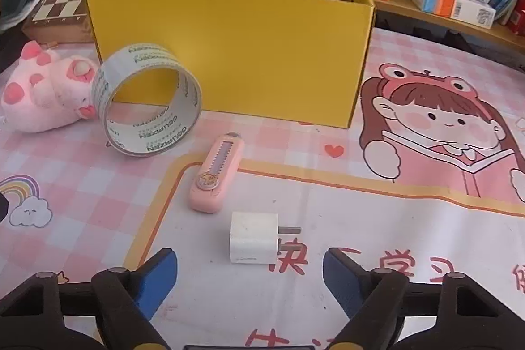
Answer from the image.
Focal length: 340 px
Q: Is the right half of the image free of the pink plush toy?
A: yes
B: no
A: A
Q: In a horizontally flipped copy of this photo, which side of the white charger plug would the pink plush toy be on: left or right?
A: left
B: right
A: B
